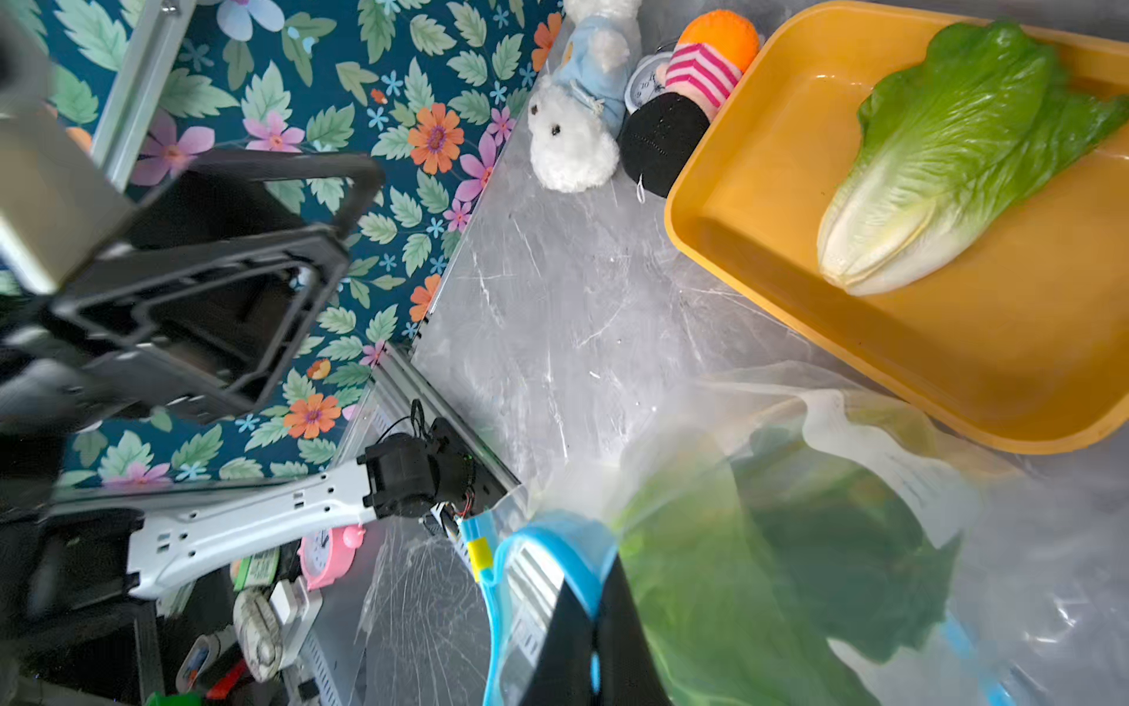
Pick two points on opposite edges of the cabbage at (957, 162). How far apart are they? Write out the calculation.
True size: about 13.7 cm
Edge pixels: (888, 76), (999, 215)
Size in the image = sqrt((999 - 888)^2 + (215 - 76)^2) = 178 px
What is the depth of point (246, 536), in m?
0.40
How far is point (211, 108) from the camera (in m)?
0.47
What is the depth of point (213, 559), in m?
0.39
